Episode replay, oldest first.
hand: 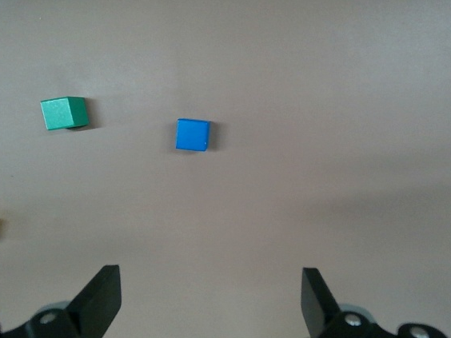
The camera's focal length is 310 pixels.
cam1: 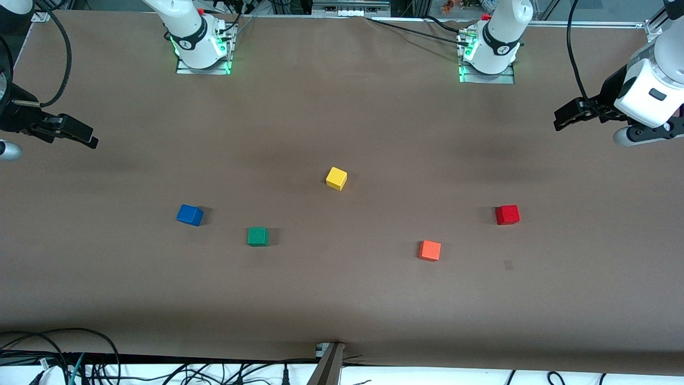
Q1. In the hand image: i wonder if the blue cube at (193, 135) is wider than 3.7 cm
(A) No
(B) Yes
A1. (B)

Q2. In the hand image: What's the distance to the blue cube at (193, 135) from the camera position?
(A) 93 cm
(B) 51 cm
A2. (B)

